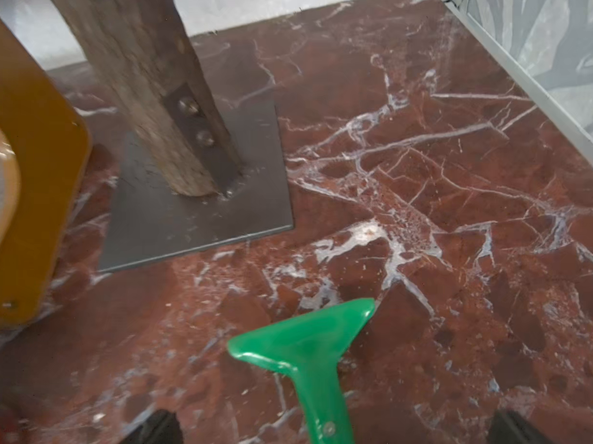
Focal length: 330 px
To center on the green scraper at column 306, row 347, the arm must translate left.
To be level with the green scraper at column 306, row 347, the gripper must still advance 53 mm.
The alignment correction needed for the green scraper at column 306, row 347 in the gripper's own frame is 14 mm to the left and 24 mm down.
